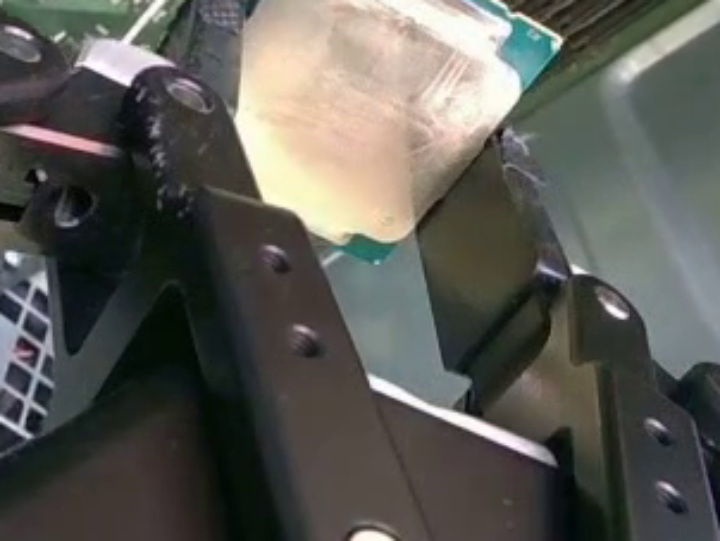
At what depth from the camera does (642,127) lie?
11.51 inches

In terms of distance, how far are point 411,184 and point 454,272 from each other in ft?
0.057

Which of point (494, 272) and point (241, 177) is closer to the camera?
point (241, 177)

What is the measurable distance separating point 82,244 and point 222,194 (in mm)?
23

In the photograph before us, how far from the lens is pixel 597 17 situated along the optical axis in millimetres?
299

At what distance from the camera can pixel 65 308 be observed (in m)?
0.106

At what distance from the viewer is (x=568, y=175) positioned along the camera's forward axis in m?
0.297

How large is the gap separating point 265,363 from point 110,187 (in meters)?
0.040

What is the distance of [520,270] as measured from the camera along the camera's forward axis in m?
0.130

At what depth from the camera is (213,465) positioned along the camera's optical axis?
0.073m

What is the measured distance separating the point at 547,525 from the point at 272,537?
33 mm

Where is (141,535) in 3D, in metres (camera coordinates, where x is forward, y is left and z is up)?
(0.065, 0.015, -0.018)

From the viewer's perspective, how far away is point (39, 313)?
36.9 centimetres

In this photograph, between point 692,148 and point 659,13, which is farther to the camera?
point 659,13

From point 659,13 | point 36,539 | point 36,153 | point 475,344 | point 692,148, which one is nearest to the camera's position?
point 36,539

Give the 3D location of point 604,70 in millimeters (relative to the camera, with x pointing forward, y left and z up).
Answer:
(312, -80, 66)

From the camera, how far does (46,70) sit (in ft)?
0.325

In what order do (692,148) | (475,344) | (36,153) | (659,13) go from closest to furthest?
(36,153)
(475,344)
(692,148)
(659,13)

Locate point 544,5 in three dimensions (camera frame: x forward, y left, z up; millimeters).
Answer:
(295, -58, 83)

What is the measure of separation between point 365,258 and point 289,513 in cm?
10.1

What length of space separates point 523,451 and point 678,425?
1.8 cm

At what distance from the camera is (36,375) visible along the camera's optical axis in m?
0.353

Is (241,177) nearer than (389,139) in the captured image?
Yes
